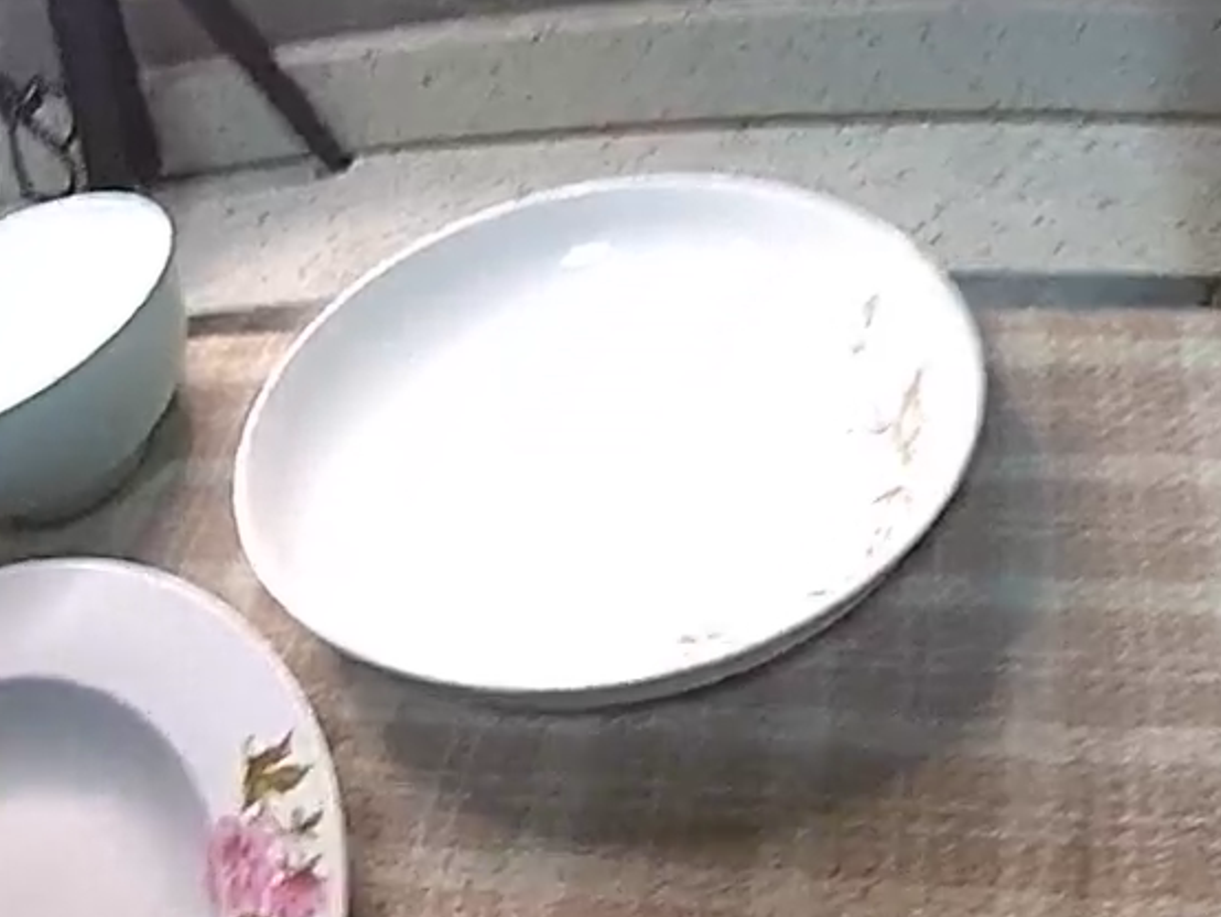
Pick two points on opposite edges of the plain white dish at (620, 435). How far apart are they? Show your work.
Physical size ≈ 17.9 cm
Edge pixels: (239, 529), (981, 355)
Size in the image = √((981 - 239)² + (529 - 355)²) = 762 px
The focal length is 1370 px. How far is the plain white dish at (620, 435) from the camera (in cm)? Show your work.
Distance from the camera = focal length × physical size / size in the image = 1370 × 17.9 / 762 = 32.2 cm
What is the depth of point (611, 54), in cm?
47.1
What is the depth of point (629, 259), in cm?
37.5
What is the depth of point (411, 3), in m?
0.474
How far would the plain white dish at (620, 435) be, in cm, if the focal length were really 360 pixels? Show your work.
Distance from the camera = focal length × physical size / size in the image = 360 × 17.9 / 762 = 8.5 cm
